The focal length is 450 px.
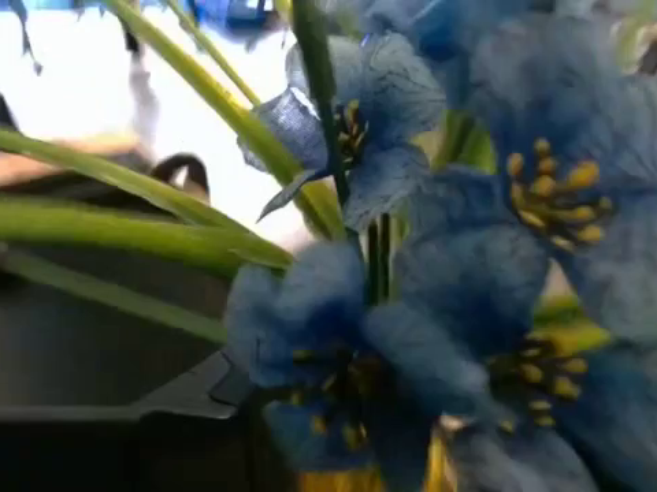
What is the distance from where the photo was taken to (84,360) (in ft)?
1.10

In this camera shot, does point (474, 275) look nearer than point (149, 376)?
Yes

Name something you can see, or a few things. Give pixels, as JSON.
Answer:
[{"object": "blue blossoms", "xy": [564, 205]}]

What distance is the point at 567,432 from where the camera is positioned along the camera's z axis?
0.213 ft

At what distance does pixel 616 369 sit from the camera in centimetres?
6.5

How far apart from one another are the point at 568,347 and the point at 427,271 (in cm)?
2.9

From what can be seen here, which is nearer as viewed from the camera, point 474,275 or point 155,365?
point 474,275

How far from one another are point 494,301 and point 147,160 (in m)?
0.55

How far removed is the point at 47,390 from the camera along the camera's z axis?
314 millimetres

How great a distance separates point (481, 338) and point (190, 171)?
0.50 m

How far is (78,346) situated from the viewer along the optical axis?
346 millimetres

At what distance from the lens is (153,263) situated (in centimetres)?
42.9

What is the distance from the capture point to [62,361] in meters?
0.33

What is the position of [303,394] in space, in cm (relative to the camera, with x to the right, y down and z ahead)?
(-0.5, 2.8, 8.6)

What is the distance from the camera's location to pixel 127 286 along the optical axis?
40.0 centimetres

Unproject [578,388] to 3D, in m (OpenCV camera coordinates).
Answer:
(0.037, 0.021, 0.064)

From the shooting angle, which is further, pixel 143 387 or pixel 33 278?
pixel 33 278

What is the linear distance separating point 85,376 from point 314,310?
303mm
